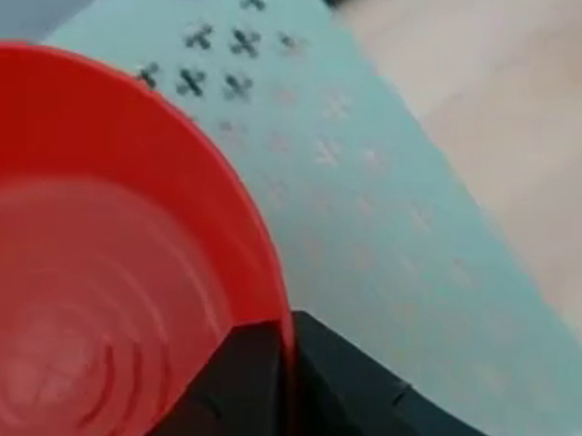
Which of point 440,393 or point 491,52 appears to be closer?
point 440,393

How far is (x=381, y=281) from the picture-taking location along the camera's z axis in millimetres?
139

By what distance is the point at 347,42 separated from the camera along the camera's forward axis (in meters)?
0.140

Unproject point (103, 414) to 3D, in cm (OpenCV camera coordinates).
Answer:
(-4.1, 4.3, 13.0)

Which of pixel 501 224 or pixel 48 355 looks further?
pixel 501 224

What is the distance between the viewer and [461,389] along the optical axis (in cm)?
13.9

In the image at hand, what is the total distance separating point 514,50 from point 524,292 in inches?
6.70

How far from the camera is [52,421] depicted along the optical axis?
0.129 m

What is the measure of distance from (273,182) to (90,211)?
0.135ft

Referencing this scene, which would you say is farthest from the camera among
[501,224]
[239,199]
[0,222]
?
[501,224]

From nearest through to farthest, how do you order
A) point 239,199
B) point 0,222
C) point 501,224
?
point 239,199
point 0,222
point 501,224

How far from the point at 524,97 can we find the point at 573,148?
1.19 inches

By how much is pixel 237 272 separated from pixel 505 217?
186 millimetres

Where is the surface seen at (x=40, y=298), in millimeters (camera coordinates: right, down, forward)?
(-55, 18, 130)

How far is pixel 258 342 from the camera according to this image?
0.091m

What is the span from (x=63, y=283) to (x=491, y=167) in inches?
7.98

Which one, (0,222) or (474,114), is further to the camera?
(474,114)

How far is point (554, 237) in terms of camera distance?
0.908 ft

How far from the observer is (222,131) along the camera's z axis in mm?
137

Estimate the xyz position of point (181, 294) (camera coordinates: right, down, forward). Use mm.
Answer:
(-24, 17, 131)

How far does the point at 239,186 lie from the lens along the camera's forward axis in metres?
0.094

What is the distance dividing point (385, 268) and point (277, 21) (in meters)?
0.060

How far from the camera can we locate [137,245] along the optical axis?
0.131 meters
